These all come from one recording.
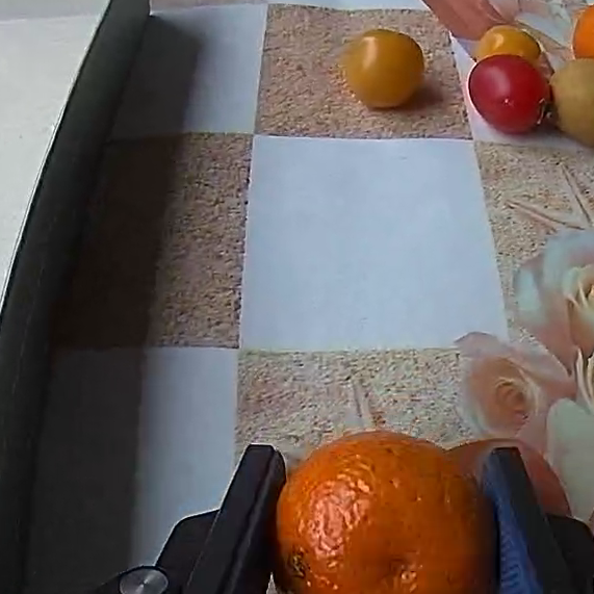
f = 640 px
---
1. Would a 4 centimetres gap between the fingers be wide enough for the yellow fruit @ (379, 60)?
yep
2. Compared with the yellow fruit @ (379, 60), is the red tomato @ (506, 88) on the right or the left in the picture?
right
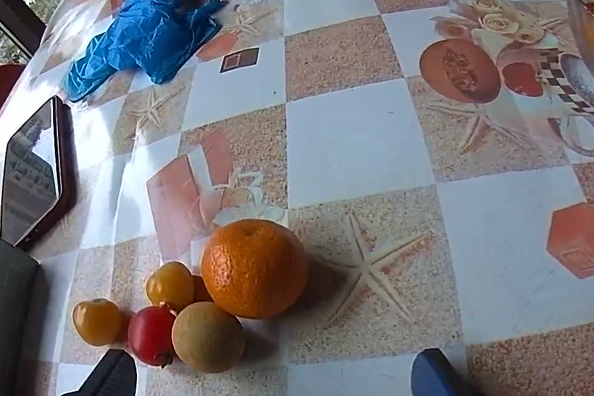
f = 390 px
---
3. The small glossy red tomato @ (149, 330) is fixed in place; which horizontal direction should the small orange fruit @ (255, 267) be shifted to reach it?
left
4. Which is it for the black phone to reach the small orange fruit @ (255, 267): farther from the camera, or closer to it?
closer
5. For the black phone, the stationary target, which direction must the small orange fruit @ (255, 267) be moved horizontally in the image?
left
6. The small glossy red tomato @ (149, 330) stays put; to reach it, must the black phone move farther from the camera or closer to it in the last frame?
closer
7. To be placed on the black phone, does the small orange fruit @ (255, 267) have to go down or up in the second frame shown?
up
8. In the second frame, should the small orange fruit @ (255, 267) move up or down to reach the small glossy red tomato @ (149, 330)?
down
